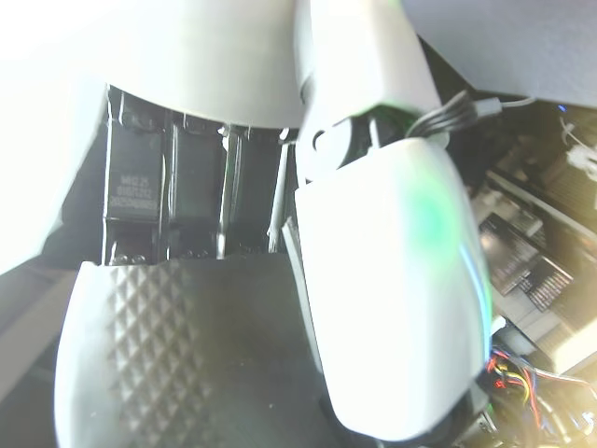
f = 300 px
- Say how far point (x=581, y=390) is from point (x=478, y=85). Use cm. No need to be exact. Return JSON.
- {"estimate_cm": 67}
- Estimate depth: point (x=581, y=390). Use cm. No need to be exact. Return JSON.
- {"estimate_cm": 42}
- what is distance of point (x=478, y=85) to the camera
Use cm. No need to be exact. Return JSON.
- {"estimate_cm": 71}
